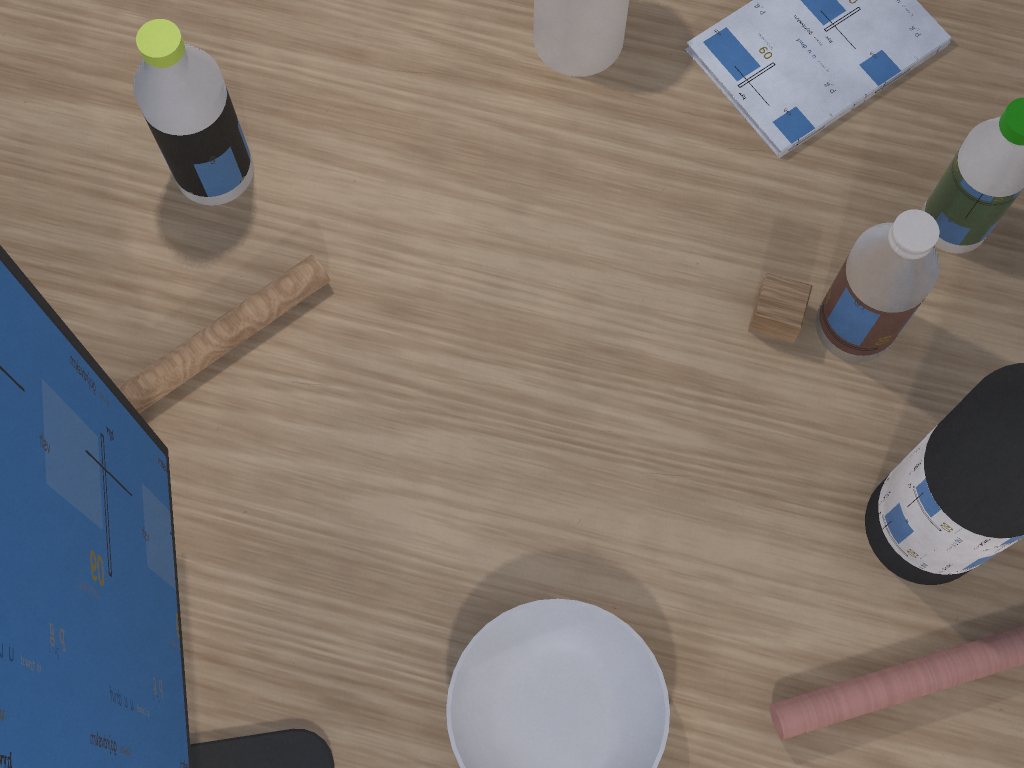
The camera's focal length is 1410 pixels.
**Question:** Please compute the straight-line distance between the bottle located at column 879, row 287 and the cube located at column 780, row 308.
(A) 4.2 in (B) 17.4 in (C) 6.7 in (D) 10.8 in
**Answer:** (A)

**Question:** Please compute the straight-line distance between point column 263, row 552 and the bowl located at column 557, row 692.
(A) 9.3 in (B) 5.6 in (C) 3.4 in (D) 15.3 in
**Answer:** (A)

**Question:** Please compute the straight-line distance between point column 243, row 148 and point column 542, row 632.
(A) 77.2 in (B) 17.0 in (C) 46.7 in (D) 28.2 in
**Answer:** (B)

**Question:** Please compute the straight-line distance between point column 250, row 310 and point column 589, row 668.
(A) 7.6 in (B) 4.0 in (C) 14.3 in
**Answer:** (C)

